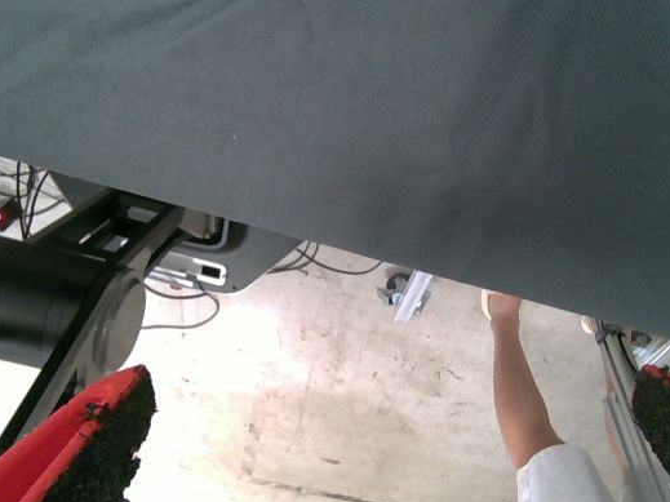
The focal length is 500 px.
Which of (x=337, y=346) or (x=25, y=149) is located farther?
(x=337, y=346)

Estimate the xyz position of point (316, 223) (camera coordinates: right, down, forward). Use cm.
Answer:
(-0.7, -1.1, 20.1)

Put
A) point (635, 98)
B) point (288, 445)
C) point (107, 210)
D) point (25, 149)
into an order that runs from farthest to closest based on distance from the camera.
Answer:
1. point (288, 445)
2. point (107, 210)
3. point (25, 149)
4. point (635, 98)

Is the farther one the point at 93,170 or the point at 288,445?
the point at 288,445

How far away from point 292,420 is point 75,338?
149.5cm

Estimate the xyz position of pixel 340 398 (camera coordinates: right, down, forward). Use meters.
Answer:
(0.018, 0.506, 1.699)

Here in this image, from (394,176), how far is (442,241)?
35 millimetres

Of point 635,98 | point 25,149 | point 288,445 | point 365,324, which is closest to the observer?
point 635,98

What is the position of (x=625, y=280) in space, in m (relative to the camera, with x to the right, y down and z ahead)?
(0.117, 0.012, 0.196)

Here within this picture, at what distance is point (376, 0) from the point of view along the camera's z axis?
149 mm

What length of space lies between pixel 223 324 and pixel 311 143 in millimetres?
1427

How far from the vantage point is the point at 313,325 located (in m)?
1.492

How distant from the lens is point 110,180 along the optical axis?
0.655 feet

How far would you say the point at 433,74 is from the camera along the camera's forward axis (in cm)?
15.9

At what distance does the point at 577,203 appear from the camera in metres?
0.179

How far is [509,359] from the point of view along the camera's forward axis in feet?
3.458

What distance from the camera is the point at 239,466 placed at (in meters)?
2.096

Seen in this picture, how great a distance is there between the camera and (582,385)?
1497 mm

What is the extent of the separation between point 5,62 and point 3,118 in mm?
23

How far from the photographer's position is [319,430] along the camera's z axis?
184.4cm

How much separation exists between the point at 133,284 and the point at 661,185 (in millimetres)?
483

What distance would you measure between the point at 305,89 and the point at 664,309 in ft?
0.558

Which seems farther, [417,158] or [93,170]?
[93,170]
